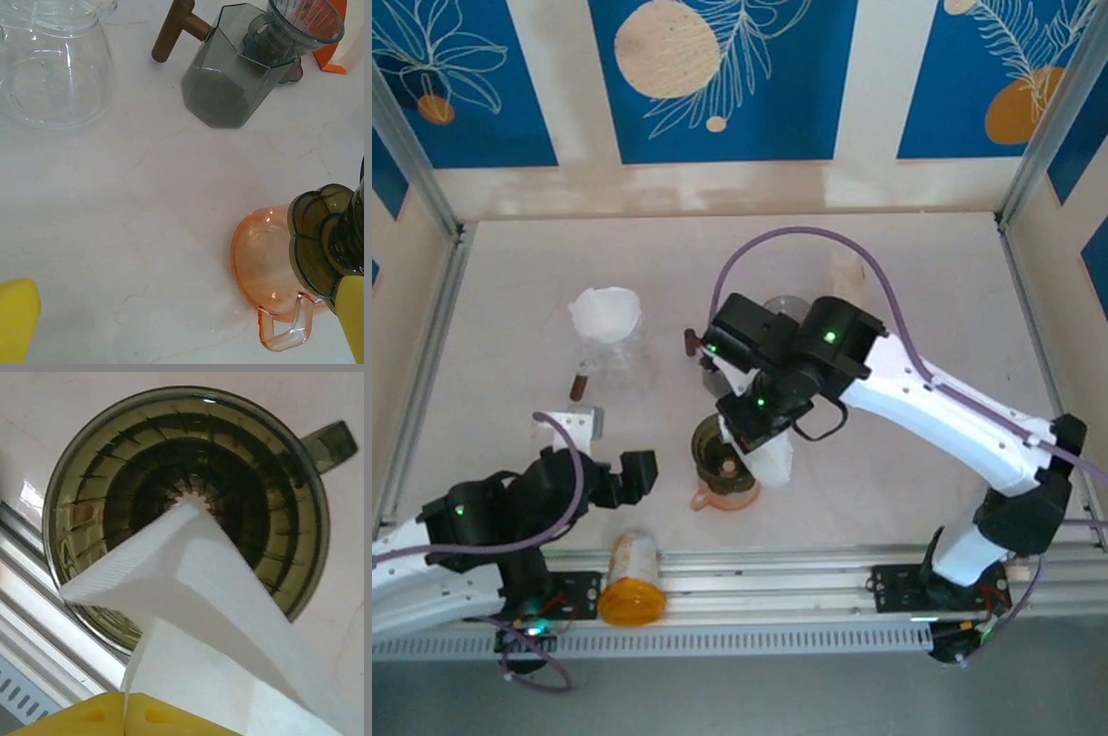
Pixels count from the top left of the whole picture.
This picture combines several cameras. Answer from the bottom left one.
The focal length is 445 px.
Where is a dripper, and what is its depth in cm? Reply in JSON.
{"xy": [100, 477], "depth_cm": 18.3}
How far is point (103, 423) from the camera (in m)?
0.163
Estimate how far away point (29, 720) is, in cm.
39.8
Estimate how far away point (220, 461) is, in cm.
18.4
